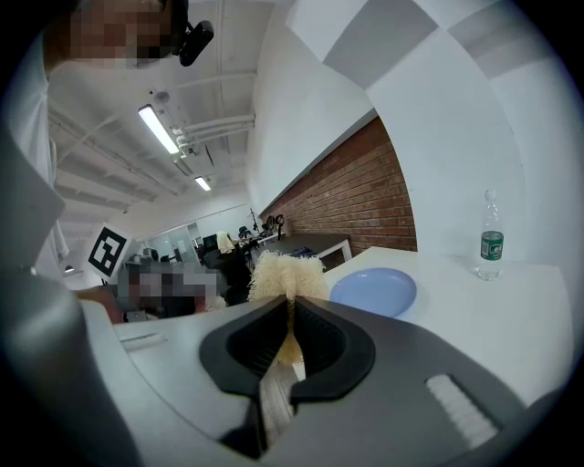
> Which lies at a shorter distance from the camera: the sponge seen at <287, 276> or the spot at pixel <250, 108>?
The sponge seen at <287, 276>.
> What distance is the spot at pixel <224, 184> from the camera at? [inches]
189.0 inches.
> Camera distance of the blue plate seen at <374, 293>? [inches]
14.5 inches.
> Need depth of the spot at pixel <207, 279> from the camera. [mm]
159 millimeters.
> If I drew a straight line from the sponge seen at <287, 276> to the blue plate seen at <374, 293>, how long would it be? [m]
0.397 meters.
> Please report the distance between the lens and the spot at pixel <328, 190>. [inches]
47.3 inches.
